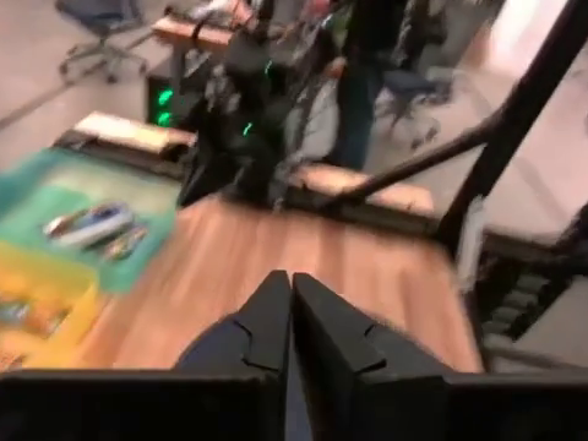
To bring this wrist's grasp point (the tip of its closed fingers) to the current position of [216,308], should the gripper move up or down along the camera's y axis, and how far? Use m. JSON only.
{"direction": "down", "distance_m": 0.098}

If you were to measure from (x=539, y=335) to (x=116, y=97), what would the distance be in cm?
294.8

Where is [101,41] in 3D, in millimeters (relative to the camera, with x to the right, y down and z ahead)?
(-1611, -1500, 3174)

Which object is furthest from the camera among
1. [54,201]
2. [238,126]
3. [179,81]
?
[179,81]

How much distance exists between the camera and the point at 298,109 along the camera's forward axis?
561 mm

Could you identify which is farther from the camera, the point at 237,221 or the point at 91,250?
the point at 237,221

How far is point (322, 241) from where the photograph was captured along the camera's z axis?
2.262 ft

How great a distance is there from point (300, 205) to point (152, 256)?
289mm

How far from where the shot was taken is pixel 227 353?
0.061 meters

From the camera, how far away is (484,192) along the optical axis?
0.665 m

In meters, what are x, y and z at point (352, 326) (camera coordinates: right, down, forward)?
(0.010, 0.019, 0.073)

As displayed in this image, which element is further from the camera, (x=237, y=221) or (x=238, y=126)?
(x=237, y=221)

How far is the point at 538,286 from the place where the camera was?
77.8 cm

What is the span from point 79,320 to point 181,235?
0.228 meters

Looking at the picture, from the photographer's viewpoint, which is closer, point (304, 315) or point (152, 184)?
point (304, 315)

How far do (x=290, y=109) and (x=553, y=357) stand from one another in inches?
68.94

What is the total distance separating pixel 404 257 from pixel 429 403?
2.256 feet

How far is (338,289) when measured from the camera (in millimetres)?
607

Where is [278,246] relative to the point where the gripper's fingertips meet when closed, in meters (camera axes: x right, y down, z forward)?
(-0.027, 0.023, 0.543)

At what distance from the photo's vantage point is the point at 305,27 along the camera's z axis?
1.673ft

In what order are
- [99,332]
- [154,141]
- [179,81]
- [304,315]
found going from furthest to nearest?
[179,81]
[154,141]
[99,332]
[304,315]

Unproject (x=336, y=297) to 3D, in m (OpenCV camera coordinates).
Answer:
(0.009, 0.017, 0.088)

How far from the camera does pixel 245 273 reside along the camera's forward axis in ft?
1.929

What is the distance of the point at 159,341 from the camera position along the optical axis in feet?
1.538

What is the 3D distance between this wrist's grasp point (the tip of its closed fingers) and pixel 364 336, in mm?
42

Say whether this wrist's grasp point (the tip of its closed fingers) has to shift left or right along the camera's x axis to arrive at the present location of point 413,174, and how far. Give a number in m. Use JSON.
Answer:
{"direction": "right", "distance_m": 0.196}

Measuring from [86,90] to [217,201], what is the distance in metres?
2.698
